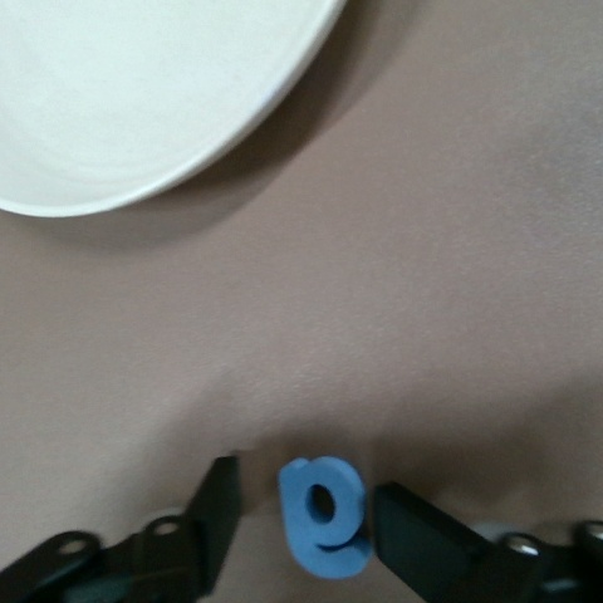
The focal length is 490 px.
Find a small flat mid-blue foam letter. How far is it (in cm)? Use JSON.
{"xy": [325, 515], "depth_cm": 14.2}
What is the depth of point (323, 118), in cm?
14.4
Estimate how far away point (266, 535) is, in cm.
15.3
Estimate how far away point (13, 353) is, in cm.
18.7
